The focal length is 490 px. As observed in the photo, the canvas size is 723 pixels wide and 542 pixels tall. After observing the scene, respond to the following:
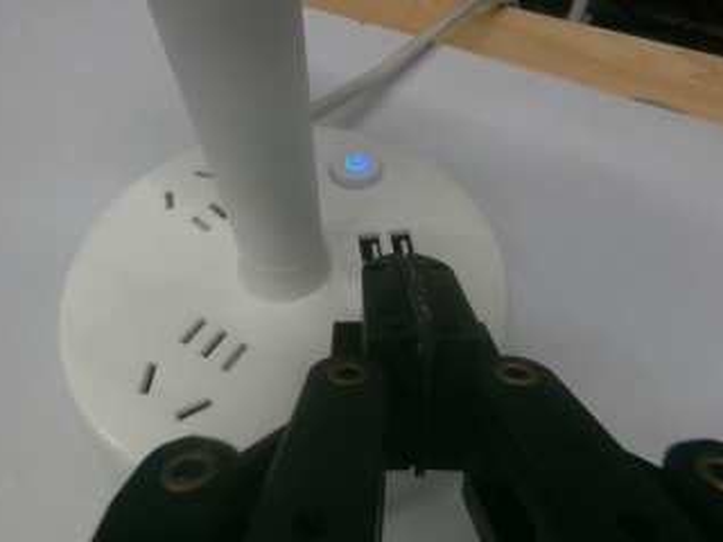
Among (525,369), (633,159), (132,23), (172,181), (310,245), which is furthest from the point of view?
(132,23)

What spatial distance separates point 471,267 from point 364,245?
2.8 cm

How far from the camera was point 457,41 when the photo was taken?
28.8 centimetres

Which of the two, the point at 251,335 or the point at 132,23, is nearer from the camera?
the point at 251,335

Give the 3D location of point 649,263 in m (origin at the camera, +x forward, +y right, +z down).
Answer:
(0.168, 0.098, -0.003)

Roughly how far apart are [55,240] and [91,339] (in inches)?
2.96

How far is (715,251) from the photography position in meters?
0.171

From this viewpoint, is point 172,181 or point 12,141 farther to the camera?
point 12,141

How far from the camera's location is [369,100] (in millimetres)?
219

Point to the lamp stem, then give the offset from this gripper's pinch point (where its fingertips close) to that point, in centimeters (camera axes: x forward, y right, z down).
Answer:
(245, 125), offset (-3.0, -2.7, -3.3)

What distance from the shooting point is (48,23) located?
0.256m

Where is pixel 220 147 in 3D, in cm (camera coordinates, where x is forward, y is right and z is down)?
(8.8, -2.5, -2.2)

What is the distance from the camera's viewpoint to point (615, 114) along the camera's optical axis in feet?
0.708

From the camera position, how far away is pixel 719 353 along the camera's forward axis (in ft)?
0.486

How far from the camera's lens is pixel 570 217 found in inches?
7.06

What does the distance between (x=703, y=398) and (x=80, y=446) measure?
173mm

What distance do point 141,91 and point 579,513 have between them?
9.33 inches

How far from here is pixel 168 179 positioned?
0.146 m
